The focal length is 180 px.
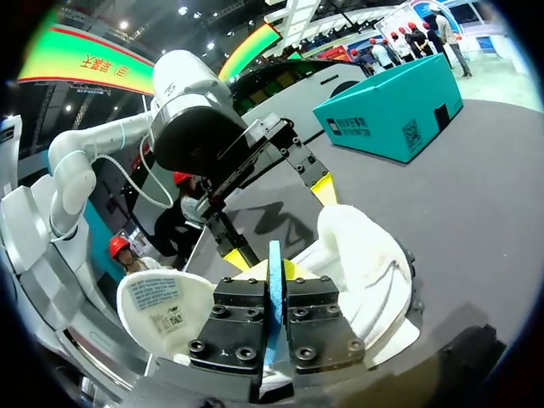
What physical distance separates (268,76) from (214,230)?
2.674 metres

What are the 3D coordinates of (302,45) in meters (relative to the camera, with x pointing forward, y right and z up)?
(4.942, 1.051, 5.627)

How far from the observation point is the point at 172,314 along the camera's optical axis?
0.091m

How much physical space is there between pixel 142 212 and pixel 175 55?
3272 millimetres

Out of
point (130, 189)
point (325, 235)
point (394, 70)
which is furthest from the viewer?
point (130, 189)

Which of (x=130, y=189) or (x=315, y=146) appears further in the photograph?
(x=130, y=189)

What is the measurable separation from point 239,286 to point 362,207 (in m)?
0.231

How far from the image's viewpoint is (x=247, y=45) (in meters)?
4.650

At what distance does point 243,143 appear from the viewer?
15.7 cm

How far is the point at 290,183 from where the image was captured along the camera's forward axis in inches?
21.43

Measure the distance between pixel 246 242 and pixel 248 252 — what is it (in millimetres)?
13

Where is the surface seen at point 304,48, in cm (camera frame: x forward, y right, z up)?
(496.8, 114.1, 550.4)

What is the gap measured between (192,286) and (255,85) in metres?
2.758

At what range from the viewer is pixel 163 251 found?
2928mm

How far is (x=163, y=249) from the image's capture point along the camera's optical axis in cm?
290.7

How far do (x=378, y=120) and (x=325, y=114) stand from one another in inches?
8.93

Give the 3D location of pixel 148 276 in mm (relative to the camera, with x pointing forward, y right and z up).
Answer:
(78, -73, -47)

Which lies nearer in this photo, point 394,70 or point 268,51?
point 394,70

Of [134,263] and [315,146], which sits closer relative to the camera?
[315,146]

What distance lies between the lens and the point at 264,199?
0.576 meters

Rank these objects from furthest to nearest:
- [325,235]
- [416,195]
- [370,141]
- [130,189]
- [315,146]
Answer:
[130,189]
[315,146]
[370,141]
[416,195]
[325,235]

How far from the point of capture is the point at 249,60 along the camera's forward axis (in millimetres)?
4892

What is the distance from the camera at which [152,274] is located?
0.080 metres
